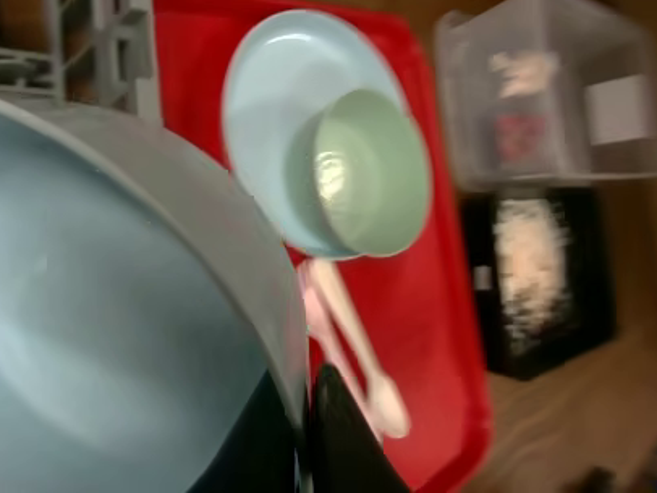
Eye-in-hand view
Is the bowl near (373, 176) more than 5 cm in width?
1: No
2: Yes
2
In camera-relative terms, what left/right, up/down and forward/back movement carries the bowl near (373, 176) to the position of the white plastic utensil near (387, 406)?
1: right 0.8 cm, down 17.8 cm and back 2.7 cm
2: right 0.8 cm, up 17.8 cm and back 2.7 cm
1
